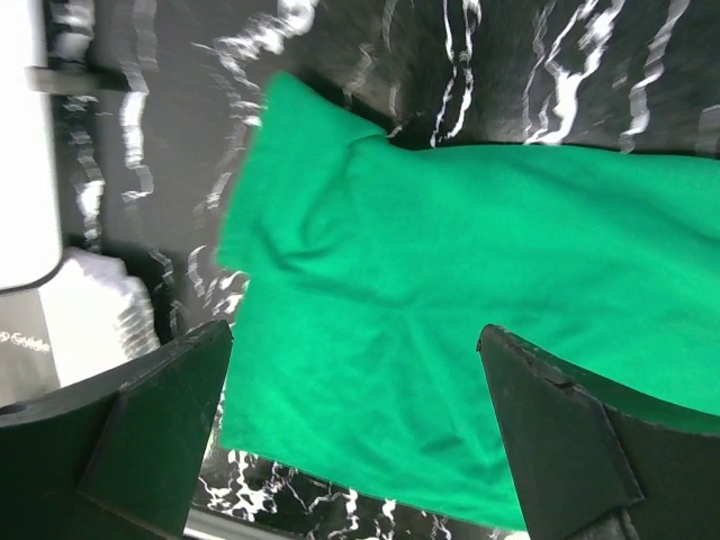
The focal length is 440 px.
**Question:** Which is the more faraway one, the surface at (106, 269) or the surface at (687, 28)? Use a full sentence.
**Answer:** Ranking the surface at (106, 269) and the surface at (687, 28) by depth, the farther comes out as the surface at (106, 269).

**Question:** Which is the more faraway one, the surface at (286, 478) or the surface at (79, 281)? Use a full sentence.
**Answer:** Ranking the surface at (286, 478) and the surface at (79, 281) by depth, the farther comes out as the surface at (286, 478).

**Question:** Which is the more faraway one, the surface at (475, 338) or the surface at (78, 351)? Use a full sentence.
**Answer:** Ranking the surface at (475, 338) and the surface at (78, 351) by depth, the farther comes out as the surface at (78, 351).

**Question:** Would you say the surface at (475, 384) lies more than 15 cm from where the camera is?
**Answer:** yep

